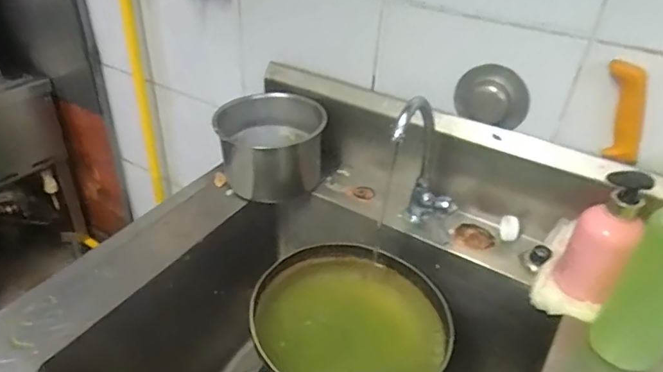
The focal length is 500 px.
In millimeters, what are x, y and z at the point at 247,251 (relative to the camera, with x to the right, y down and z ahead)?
(-160, 125, 935)

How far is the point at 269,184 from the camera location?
88.2cm

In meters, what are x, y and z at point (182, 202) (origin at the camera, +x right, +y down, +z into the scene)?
(-0.262, 0.030, 0.864)

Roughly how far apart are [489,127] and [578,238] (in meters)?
0.205

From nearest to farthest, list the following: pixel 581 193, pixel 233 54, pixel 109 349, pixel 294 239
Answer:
1. pixel 109 349
2. pixel 581 193
3. pixel 294 239
4. pixel 233 54

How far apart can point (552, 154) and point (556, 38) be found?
16.6 cm

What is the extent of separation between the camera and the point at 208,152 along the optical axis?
146.3 centimetres

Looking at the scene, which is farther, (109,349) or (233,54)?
(233,54)

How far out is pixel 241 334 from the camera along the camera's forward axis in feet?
3.428

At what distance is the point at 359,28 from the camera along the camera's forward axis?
1134 mm

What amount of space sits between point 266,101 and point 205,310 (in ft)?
1.343

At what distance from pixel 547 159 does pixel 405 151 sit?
8.69 inches

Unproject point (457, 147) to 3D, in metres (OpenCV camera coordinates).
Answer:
(0.209, -0.063, 0.858)

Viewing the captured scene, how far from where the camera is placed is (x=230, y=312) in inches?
38.83

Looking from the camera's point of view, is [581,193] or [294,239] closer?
[581,193]

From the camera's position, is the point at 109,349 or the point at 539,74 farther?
the point at 539,74

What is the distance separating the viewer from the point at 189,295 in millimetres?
839

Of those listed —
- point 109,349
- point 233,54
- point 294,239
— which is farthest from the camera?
point 233,54

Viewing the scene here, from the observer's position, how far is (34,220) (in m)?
1.785

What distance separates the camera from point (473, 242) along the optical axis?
817 mm

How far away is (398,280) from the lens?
2.666 ft

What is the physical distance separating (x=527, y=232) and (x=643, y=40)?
33.7cm

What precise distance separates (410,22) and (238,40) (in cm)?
42.3
